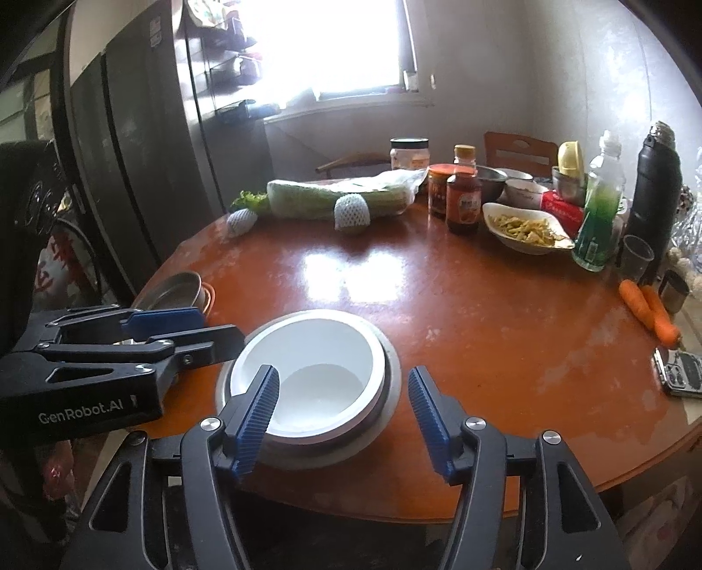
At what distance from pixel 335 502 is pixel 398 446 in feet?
0.216

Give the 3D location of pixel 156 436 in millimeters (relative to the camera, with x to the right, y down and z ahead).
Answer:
(-193, 139, 199)

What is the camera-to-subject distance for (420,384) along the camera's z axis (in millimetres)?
100

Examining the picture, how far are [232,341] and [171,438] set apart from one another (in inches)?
2.76

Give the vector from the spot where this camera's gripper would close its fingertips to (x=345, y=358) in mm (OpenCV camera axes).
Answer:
(-2, 12, 93)

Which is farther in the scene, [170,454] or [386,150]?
[386,150]

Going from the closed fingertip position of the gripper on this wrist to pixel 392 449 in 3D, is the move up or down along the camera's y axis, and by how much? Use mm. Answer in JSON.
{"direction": "down", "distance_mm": 79}

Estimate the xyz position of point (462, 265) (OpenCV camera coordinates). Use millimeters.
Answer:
(167, -50, 362)

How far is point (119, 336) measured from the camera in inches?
4.77

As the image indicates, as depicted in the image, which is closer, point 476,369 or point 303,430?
point 303,430

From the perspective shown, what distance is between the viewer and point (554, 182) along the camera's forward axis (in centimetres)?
38.2

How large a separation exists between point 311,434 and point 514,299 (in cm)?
28.7

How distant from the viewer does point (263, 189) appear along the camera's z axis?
52.00 inches

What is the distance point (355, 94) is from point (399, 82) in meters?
0.256

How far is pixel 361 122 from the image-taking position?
121.2 centimetres

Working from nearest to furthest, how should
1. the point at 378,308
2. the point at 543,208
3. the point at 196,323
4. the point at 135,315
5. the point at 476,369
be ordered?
the point at 135,315 < the point at 196,323 < the point at 476,369 < the point at 378,308 < the point at 543,208

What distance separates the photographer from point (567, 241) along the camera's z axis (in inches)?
13.00

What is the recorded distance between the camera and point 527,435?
167 millimetres

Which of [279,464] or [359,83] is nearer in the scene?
[279,464]

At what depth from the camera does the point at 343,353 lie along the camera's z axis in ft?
0.724

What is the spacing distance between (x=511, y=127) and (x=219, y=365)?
1.654 m

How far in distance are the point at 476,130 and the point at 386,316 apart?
1398 mm

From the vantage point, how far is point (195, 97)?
0.693 metres

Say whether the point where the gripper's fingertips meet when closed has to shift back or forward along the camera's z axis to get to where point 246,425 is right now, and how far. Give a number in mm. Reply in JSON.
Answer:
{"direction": "back", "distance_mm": 52}

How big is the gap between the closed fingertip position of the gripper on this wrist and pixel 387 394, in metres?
0.057

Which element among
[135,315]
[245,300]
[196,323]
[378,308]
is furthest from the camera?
[245,300]

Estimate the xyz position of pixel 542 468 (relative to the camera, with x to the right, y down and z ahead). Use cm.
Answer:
(5.5, 4.7, 4.9)
